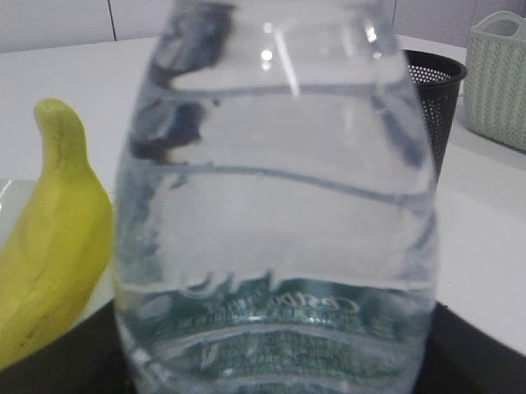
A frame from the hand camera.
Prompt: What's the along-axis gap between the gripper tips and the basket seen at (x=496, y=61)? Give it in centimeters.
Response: Close to 26.4 cm.

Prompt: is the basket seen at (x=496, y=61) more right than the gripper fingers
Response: Yes

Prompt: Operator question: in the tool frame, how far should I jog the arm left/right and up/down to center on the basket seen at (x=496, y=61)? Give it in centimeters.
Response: The gripper should go 19.5 cm right and 4.5 cm up.

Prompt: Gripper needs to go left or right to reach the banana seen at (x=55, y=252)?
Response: That's left.

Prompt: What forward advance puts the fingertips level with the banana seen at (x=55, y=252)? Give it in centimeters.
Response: Estimated 3.3 cm.

